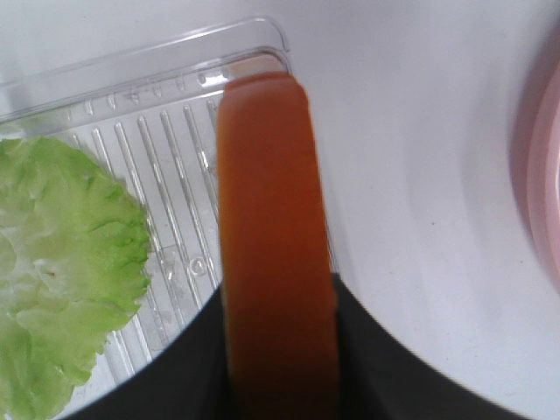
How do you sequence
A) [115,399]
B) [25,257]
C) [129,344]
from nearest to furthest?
1. [115,399]
2. [25,257]
3. [129,344]

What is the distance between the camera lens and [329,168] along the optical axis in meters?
0.207

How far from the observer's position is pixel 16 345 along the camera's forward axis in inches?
6.62

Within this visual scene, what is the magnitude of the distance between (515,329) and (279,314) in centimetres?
19.5

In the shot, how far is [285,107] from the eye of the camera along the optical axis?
0.075m

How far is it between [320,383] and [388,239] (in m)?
0.148

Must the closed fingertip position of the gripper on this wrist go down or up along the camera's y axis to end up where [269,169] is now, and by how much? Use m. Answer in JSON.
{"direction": "up", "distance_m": 0.035}

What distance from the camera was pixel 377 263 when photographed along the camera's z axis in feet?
0.703

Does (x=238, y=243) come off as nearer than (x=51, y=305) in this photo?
Yes

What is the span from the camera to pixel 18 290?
17.6 cm

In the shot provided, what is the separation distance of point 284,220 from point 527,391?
0.220m

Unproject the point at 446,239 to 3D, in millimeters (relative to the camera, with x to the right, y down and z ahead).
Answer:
(82, 24, 210)

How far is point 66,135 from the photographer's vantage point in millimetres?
208

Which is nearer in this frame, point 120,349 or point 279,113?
point 279,113

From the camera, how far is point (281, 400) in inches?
2.76

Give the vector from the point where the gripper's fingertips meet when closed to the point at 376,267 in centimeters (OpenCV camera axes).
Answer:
(4.9, 0.6, 9.4)

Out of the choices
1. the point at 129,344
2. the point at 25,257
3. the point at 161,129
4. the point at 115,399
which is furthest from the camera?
the point at 129,344

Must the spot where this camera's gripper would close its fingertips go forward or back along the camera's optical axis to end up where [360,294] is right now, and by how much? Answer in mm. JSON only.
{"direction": "forward", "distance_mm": 97}

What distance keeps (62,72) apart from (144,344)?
0.141m

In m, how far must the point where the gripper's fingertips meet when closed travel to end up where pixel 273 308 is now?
0.052

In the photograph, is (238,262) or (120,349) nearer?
(238,262)

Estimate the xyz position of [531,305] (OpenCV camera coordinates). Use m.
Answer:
(0.125, 0.057, 0.215)

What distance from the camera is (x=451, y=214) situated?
0.208 m

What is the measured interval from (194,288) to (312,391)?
6.21 inches

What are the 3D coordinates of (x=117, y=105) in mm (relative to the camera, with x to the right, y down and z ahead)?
(-75, -40, 204)

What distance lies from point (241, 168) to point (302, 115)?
0.014m

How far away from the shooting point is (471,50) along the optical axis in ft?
0.637
